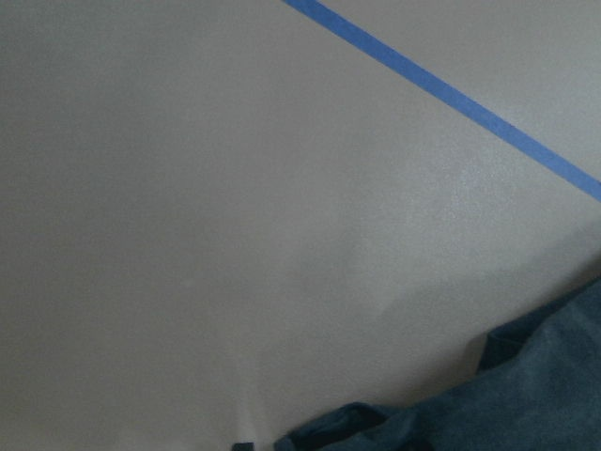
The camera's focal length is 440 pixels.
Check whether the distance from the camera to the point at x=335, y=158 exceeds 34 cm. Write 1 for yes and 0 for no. 0
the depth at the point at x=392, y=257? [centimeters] 20.4 cm
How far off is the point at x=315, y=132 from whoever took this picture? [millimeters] 203 mm
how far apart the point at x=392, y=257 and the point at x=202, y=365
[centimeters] 9.7 cm
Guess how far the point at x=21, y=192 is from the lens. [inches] 6.8 in
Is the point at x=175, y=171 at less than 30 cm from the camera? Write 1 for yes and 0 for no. 1
